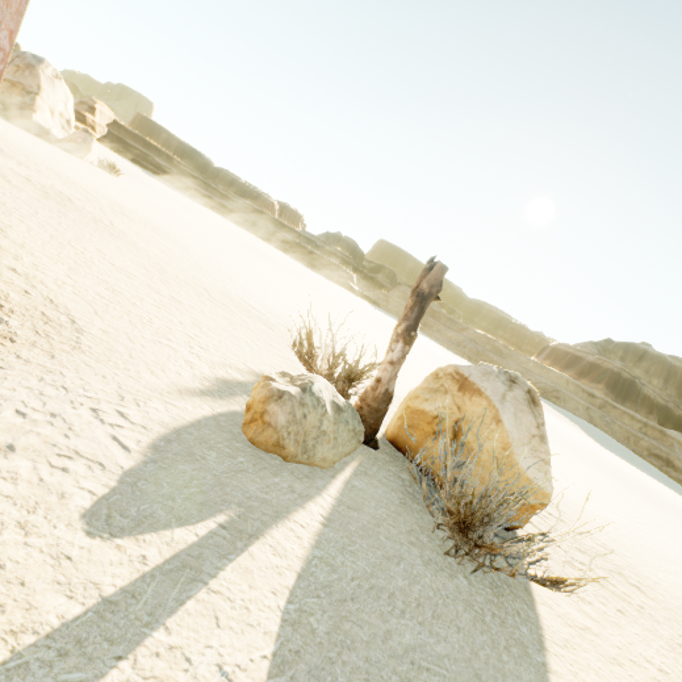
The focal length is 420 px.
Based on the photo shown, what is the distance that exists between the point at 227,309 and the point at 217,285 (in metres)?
2.19

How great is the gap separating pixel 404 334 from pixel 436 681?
3274 millimetres

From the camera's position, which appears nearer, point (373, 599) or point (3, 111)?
point (373, 599)

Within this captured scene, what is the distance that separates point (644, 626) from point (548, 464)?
2.11m

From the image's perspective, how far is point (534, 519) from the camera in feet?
20.1

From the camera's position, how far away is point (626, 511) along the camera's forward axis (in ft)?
39.9

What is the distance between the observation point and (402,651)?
2.23 metres

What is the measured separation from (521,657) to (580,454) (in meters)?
25.1

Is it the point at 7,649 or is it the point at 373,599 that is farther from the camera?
the point at 373,599

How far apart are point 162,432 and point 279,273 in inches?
984

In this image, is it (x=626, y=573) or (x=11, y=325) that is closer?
(x=11, y=325)

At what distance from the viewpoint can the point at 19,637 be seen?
134cm

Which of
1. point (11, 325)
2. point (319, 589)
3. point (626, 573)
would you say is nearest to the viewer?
point (319, 589)

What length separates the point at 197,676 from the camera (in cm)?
153

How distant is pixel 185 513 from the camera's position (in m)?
2.34

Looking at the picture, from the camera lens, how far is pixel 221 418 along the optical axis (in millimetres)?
3710

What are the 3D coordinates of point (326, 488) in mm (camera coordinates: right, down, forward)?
(-129, 1278, 3543)

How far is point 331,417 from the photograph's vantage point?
154 inches

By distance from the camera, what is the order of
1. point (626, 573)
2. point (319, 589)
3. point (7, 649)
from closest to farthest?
point (7, 649), point (319, 589), point (626, 573)

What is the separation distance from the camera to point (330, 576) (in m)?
2.50

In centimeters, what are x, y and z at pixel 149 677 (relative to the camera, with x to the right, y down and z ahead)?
(-70, 123, 144)

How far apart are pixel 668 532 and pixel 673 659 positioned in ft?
37.7

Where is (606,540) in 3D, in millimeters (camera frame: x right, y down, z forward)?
(4753, 3599, 7373)
